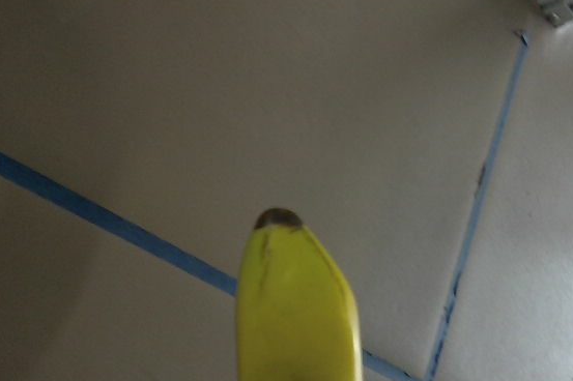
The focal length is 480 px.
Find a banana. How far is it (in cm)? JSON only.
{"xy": [297, 320], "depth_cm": 12.5}
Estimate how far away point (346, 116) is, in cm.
33.8
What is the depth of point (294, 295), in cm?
12.8
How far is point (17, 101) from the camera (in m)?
0.24
